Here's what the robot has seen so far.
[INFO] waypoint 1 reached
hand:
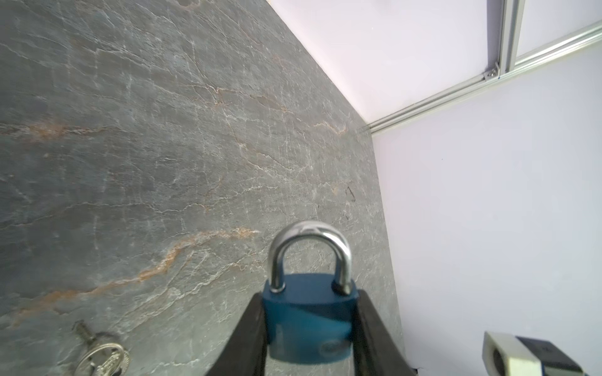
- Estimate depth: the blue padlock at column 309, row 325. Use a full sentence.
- The camera is separated from the blue padlock at column 309, row 325 by 7.8 cm.
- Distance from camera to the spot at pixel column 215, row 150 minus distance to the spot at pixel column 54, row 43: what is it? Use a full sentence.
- The depth of the spot at pixel column 215, row 150 exceeds that of the spot at pixel column 54, row 43 by 8.5 cm.
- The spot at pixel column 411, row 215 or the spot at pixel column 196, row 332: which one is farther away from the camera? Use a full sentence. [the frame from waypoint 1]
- Of the spot at pixel column 411, row 215 and the spot at pixel column 196, row 332, the one farther from the camera is the spot at pixel column 411, row 215.
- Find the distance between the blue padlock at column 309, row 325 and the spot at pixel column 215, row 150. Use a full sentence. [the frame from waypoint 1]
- The distance of the blue padlock at column 309, row 325 from the spot at pixel column 215, row 150 is about 20.7 cm.
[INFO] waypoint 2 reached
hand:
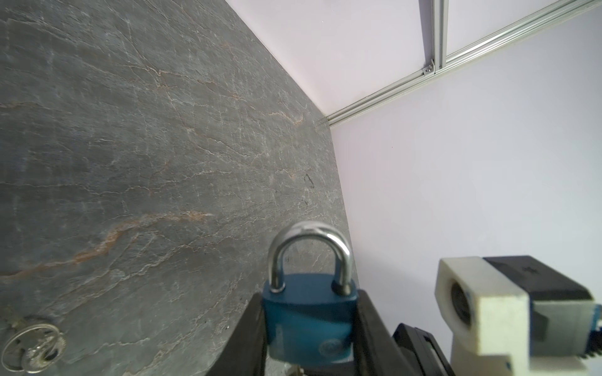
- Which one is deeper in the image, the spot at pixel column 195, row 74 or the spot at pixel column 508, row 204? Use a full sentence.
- As for the spot at pixel column 508, row 204 and the spot at pixel column 195, row 74, the farther away is the spot at pixel column 508, row 204.
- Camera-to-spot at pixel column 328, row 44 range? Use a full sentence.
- Measured from the camera, the spot at pixel column 328, row 44 is 57.3 cm away.
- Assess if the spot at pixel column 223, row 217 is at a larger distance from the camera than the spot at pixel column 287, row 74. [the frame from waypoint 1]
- No.
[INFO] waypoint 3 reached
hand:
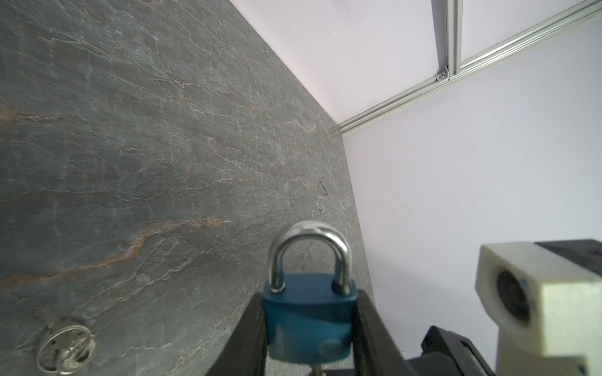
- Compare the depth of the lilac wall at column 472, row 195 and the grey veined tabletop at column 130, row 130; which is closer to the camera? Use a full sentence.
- Of the lilac wall at column 472, row 195 and the grey veined tabletop at column 130, row 130, nearest the camera position is the grey veined tabletop.
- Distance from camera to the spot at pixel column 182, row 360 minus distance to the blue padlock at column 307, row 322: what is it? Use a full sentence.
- Measured from the camera, the spot at pixel column 182, row 360 sits behind the blue padlock at column 307, row 322 by 10.4 cm.
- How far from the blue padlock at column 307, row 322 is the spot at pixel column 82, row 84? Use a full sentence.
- As the crow flies, the spot at pixel column 82, row 84 to the blue padlock at column 307, row 322 is 24.7 cm.
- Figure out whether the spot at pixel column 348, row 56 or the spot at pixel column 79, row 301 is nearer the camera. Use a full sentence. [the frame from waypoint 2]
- From the camera's viewpoint, the closer of the spot at pixel column 79, row 301 and the spot at pixel column 348, row 56 is the spot at pixel column 79, row 301.
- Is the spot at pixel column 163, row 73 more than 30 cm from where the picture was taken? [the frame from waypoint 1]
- No.
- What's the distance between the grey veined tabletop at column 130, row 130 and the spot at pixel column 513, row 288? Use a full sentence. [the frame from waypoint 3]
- The distance of the grey veined tabletop at column 130, row 130 from the spot at pixel column 513, row 288 is about 28.6 cm.
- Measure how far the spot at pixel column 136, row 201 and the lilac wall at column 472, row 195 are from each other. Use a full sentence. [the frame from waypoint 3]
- Measured point to point, the spot at pixel column 136, row 201 and the lilac wall at column 472, row 195 are 74.3 cm apart.
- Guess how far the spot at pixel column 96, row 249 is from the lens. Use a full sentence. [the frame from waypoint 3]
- The range from the camera to the spot at pixel column 96, row 249 is 15.6 cm.
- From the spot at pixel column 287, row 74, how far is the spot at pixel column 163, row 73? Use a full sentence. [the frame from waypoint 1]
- From the spot at pixel column 287, row 74 to the spot at pixel column 163, row 73 it is 23.7 cm.
